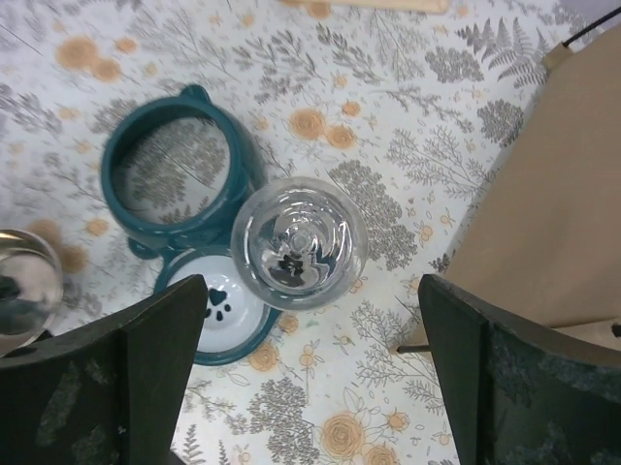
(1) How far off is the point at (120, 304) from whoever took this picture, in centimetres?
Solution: The point at (120, 304) sits about 37.1cm away.
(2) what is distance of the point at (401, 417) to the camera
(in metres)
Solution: It's 0.362m away.
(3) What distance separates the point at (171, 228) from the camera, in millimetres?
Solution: Somewhere near 330mm.
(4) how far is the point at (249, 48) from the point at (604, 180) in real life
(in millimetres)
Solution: Somewhere around 383mm.
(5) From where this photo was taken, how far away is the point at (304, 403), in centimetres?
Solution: Close to 36.0cm.
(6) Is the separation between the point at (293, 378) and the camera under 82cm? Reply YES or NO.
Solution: YES.
